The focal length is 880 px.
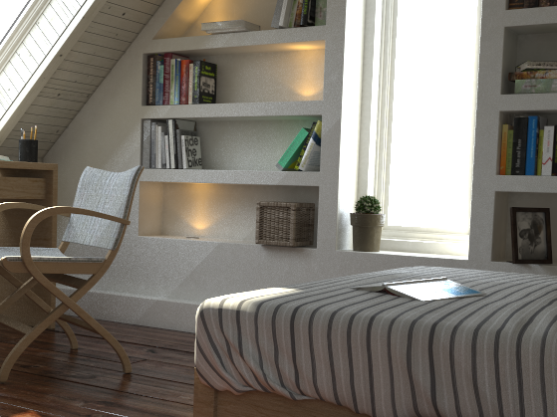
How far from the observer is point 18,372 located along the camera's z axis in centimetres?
320

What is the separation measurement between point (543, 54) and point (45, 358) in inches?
94.2

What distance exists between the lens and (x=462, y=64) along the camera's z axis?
13.3 feet

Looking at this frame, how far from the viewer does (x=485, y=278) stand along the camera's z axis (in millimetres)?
2719

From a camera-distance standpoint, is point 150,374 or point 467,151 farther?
point 467,151

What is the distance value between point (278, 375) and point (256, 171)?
2281 millimetres

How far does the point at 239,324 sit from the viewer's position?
6.58 feet

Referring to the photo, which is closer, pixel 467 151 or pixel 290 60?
pixel 467 151

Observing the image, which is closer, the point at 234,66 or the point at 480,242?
the point at 480,242

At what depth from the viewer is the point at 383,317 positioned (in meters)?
1.87

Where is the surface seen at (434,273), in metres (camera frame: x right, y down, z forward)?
(0.50, 0.21, 2.88)

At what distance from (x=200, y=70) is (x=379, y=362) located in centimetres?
279

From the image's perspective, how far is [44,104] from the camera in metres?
4.47

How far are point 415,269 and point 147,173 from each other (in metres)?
1.86

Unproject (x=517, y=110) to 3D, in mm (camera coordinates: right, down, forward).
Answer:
(945, -384, 3585)

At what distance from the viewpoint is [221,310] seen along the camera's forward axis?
2.04m

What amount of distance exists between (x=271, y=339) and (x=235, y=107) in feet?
7.86

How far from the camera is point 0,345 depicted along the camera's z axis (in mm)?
3703

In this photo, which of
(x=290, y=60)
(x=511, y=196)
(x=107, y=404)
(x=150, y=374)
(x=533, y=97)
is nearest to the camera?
(x=107, y=404)

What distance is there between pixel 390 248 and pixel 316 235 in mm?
379

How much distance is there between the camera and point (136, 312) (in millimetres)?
4432

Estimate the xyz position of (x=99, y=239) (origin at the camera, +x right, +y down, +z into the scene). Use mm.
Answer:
(-699, 120, 3375)

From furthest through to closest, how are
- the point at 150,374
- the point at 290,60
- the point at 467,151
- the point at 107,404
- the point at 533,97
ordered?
1. the point at 290,60
2. the point at 467,151
3. the point at 533,97
4. the point at 150,374
5. the point at 107,404
